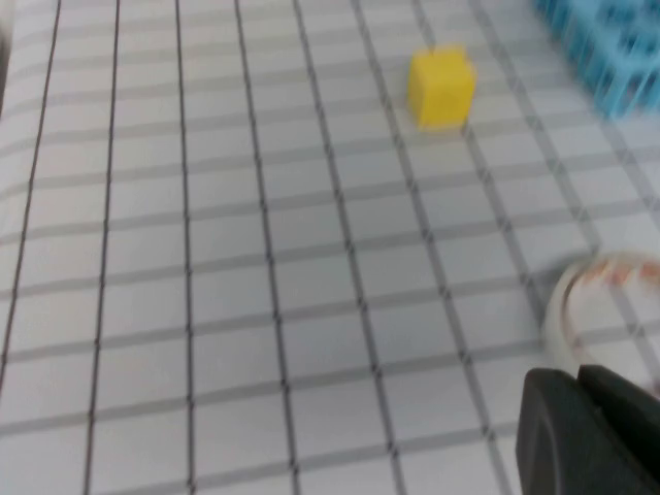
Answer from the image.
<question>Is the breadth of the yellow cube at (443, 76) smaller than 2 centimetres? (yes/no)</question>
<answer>no</answer>
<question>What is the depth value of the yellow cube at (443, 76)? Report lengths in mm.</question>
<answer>424 millimetres</answer>
